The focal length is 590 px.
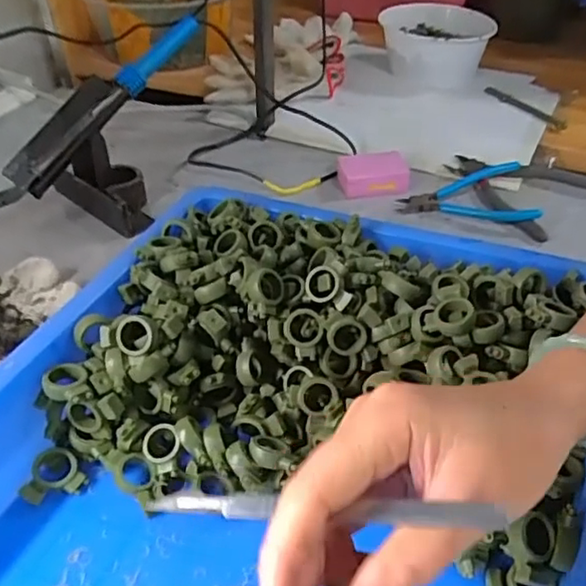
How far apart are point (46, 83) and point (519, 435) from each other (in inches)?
43.90

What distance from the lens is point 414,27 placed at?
95.6 cm

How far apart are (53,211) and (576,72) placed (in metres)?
0.802

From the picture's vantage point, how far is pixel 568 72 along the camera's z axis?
37.07 inches

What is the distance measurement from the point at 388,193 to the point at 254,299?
1.057ft

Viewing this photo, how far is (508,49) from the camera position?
1031 millimetres

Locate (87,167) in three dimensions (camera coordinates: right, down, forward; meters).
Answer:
(-0.207, -0.126, 0.653)

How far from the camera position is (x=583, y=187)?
670 mm

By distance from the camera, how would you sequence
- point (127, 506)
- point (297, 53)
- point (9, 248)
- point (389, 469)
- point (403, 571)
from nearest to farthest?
point (403, 571), point (389, 469), point (127, 506), point (9, 248), point (297, 53)

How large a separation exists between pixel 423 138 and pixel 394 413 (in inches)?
24.10

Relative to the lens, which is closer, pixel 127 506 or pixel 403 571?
pixel 403 571

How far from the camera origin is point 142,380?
400 millimetres

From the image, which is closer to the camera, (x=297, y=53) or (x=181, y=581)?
(x=181, y=581)

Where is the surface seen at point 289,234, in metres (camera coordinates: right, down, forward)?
(0.000, -0.046, 0.488)

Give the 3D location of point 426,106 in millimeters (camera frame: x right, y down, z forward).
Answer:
(189, -254, 827)

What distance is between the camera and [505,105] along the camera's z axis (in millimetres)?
820

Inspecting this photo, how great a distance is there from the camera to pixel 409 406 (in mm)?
215

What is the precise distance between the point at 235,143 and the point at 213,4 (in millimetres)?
275

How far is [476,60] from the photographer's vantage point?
2.797 feet

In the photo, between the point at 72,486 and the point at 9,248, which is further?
the point at 9,248

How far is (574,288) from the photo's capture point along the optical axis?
41.8 cm

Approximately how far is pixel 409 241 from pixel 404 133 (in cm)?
33.9

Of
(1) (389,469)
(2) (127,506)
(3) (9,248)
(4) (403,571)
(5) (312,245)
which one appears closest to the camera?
(4) (403,571)
